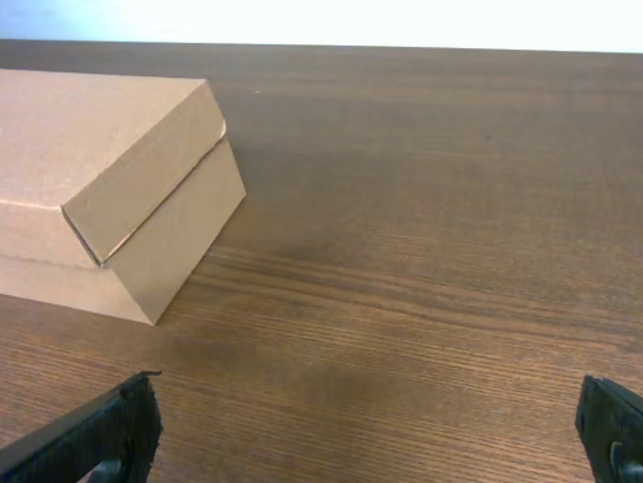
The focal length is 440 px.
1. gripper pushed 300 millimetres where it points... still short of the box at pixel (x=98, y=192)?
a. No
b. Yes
a. No
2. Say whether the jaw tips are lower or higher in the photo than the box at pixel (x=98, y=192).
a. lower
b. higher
a. lower
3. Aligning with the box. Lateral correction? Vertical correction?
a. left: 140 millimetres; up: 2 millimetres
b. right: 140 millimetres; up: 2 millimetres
a. left: 140 millimetres; up: 2 millimetres
